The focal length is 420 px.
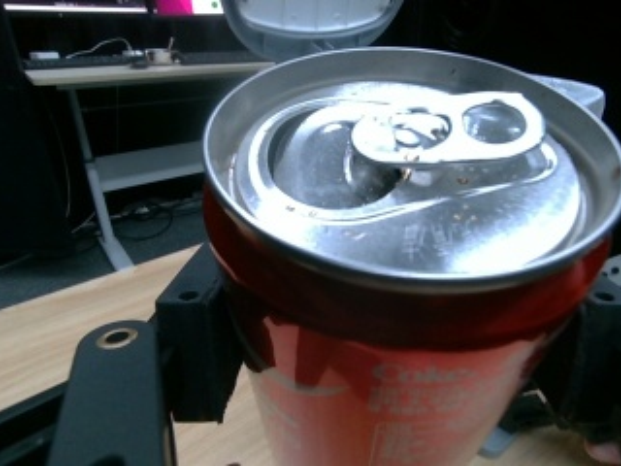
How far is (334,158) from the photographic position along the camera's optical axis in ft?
0.267

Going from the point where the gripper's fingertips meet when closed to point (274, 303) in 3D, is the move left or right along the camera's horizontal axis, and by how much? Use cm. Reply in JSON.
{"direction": "left", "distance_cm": 2.1}

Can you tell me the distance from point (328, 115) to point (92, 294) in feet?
1.510

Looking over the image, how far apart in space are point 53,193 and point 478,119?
5.323 ft

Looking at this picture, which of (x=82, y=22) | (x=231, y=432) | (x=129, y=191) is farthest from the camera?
(x=129, y=191)

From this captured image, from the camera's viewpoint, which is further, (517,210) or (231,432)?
(231,432)

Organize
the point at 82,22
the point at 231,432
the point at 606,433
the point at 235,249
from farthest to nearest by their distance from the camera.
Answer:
the point at 82,22
the point at 231,432
the point at 606,433
the point at 235,249

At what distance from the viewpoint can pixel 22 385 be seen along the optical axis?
0.362 meters

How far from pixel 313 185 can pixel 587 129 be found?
0.055 m

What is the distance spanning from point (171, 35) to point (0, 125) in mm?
642

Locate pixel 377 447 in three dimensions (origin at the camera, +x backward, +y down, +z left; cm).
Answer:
(-7.8, 4.0, -1.3)

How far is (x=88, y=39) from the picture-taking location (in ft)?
4.838

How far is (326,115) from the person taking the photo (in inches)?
3.56

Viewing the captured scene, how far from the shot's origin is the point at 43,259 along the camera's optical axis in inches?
65.88

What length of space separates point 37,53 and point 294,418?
173.2 centimetres

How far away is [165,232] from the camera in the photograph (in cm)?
188.5

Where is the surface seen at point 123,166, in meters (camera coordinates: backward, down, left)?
(-1.687, -0.263, 0.732)

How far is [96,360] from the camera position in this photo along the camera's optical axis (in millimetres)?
66

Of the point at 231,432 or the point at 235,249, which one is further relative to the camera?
the point at 231,432

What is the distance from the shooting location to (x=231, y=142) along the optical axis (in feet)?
0.275

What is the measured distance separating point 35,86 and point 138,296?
115.9 cm

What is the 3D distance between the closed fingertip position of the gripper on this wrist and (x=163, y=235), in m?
1.866

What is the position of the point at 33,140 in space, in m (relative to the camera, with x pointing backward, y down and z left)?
(-1.339, -0.285, 0.854)

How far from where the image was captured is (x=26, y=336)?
41.2cm

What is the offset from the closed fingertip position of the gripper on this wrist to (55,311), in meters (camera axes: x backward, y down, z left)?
(-0.332, 0.073, 0.277)

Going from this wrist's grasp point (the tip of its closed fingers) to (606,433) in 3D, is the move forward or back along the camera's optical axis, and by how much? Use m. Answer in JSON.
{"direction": "forward", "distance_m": 0.128}

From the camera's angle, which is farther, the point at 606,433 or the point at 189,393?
the point at 606,433
